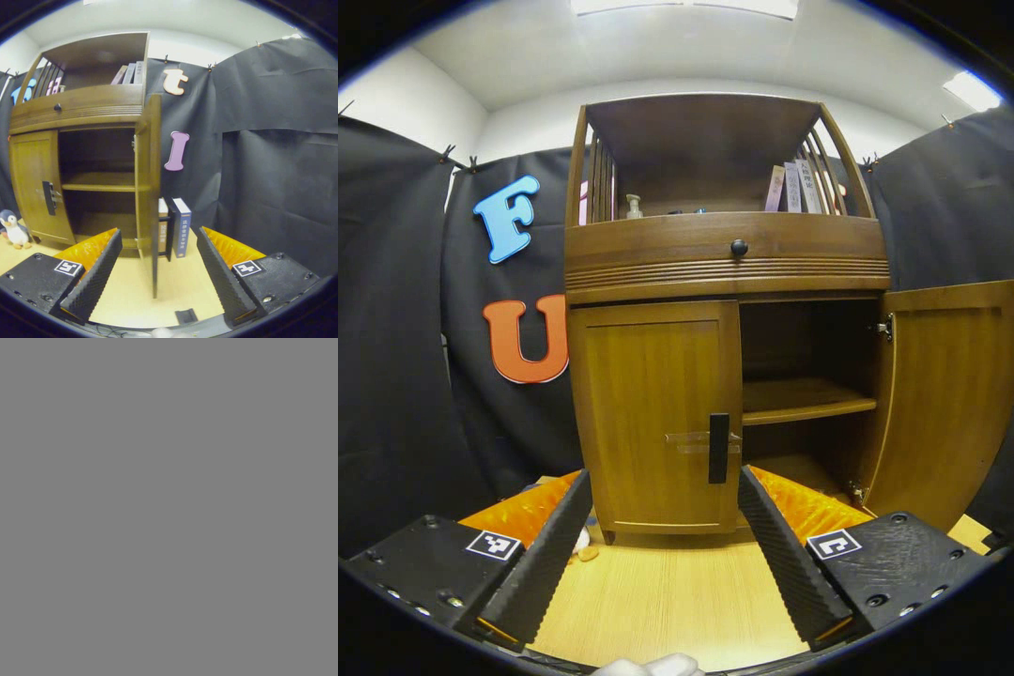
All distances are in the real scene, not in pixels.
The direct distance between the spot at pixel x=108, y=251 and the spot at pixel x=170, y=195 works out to one hundred three centimetres.
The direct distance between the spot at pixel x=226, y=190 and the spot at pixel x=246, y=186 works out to twenty-eight centimetres.
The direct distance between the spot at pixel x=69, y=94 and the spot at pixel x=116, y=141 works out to fifty centimetres.
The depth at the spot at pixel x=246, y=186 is eighty centimetres.
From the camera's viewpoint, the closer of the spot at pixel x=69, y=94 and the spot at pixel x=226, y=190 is the spot at pixel x=69, y=94.
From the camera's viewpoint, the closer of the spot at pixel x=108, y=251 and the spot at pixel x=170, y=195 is the spot at pixel x=108, y=251.
